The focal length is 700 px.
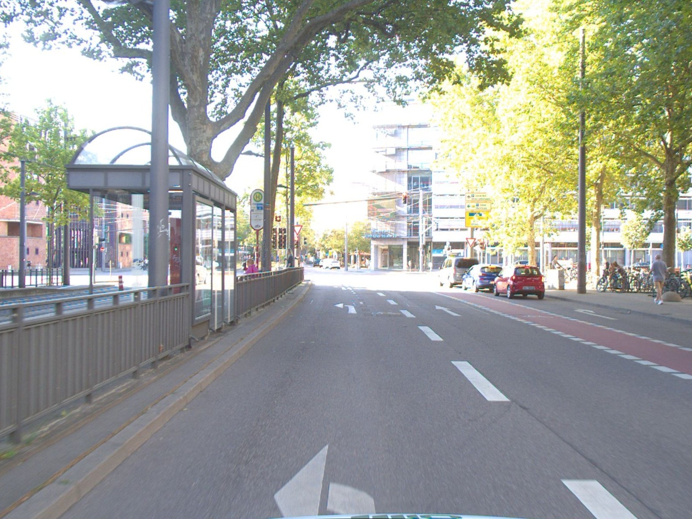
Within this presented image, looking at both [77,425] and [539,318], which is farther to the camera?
[539,318]

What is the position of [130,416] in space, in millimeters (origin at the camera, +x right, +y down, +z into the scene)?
(-1926, 1340, 6340)

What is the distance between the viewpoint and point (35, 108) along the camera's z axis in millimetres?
38651

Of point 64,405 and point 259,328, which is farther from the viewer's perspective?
point 259,328

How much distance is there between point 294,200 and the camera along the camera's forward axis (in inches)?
1434

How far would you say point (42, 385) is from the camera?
5.42m

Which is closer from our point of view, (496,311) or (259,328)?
(259,328)

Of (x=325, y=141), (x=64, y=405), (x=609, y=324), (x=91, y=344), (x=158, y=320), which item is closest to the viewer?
(x=64, y=405)

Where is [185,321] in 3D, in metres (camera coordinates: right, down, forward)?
(-2.28, 0.84, 10.01)

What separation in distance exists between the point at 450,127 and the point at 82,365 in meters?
49.0

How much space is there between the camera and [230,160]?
1668cm

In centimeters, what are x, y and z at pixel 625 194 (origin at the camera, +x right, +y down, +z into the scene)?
(2008, -442, 4953)

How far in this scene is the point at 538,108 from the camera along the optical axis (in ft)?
120

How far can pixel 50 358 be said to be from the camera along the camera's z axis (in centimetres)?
556

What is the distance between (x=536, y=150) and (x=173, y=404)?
3877 cm

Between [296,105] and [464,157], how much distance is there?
23580 mm

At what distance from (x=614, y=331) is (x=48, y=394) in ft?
46.2

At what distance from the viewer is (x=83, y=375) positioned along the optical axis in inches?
242

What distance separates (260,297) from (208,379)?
33.8 ft

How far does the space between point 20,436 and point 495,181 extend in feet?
150

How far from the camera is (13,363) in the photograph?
16.3 feet

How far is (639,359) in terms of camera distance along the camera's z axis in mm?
11605

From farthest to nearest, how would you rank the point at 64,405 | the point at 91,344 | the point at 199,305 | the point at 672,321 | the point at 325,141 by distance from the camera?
the point at 325,141
the point at 672,321
the point at 199,305
the point at 91,344
the point at 64,405
